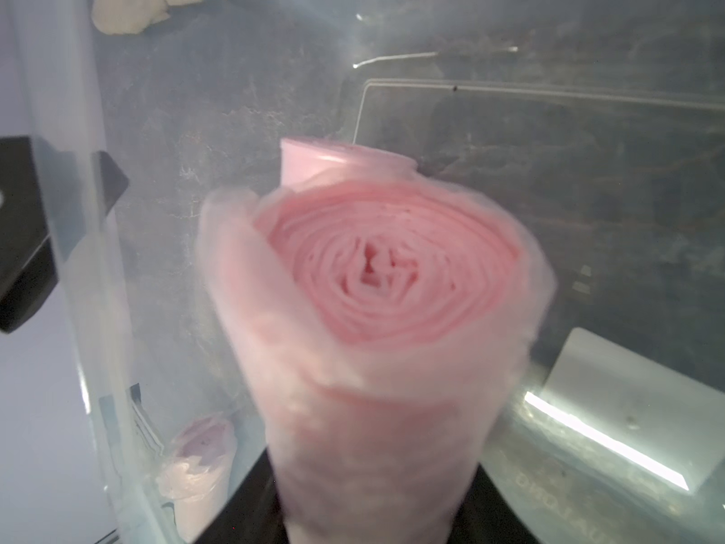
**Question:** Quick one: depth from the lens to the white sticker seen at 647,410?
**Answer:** approximately 0.088 meters

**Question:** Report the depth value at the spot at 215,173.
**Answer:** approximately 0.203 meters

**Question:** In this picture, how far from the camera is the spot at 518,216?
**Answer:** approximately 0.098 meters

